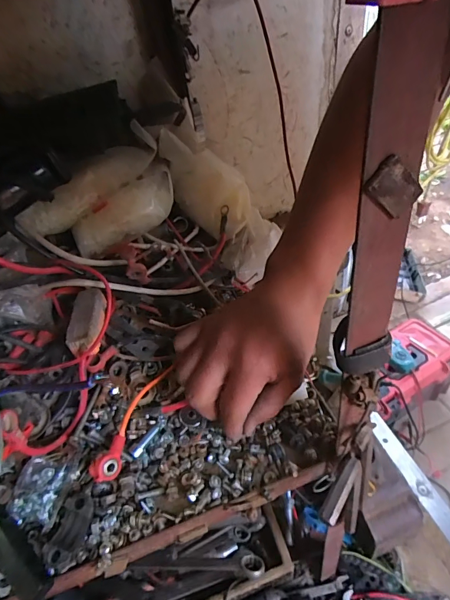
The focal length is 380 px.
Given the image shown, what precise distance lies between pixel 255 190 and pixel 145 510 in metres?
0.43

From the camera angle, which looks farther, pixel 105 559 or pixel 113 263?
pixel 113 263

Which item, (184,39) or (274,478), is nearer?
(274,478)

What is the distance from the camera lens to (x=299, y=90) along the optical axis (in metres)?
0.48

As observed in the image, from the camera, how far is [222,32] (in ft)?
1.38

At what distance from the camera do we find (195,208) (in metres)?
0.40

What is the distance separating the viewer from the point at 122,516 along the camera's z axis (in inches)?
10.68

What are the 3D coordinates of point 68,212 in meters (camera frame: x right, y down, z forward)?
(-0.140, -0.078, 0.337)

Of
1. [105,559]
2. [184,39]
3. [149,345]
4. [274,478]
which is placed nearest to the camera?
[105,559]

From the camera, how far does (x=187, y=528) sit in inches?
10.46

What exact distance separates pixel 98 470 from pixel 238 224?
0.27 meters

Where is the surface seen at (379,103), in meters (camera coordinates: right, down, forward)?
(0.047, -0.060, 0.116)

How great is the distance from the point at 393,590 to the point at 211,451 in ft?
1.50

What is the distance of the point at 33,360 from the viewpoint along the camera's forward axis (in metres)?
0.31

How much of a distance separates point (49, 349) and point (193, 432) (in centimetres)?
13.8

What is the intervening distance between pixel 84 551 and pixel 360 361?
225mm

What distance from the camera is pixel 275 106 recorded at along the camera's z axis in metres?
0.49

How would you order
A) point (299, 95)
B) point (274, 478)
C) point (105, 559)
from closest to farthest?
point (105, 559)
point (274, 478)
point (299, 95)

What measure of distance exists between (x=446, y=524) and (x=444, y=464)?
38.3 centimetres

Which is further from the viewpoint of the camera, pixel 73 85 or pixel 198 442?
pixel 73 85

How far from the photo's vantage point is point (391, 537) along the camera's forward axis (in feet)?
1.68

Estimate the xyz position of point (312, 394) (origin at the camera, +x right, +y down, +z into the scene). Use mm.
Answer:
(76, 82, 330)

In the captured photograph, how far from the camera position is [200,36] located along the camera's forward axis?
417mm
